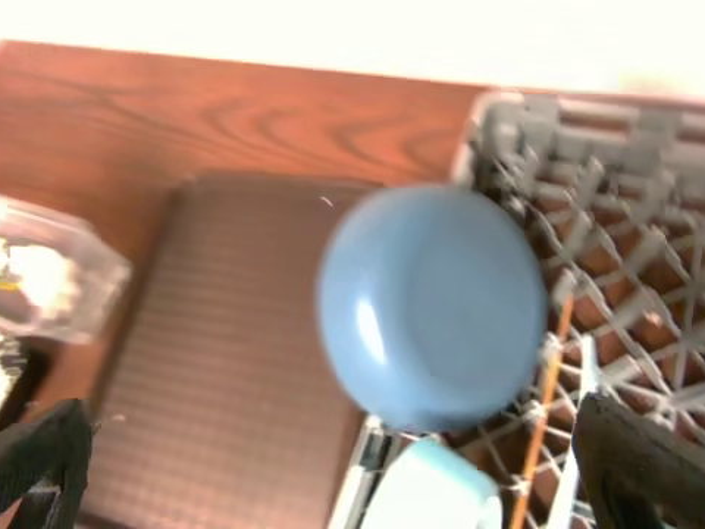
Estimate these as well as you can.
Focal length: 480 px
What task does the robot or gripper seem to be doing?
It seems to be handling dishes at a drying rack, either putting the bowl in or taking it out.
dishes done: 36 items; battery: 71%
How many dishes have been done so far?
36 items have been done.
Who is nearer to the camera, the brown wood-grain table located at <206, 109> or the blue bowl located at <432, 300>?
the blue bowl
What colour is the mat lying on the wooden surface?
The mat is dark brown.
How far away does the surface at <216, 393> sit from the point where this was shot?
488 mm
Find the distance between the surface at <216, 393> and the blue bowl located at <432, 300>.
273 mm
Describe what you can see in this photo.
An upside-down blue bowl rests partly on the edge of a grey dish rack, next to a dark mat on a wood-grain surface. A pale item and some thin sticks or handles are in or by the rack, and a clear container sits at the left. Dark gripper fingers show at the bottom corners.
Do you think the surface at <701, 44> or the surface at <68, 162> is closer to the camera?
the surface at <701, 44>
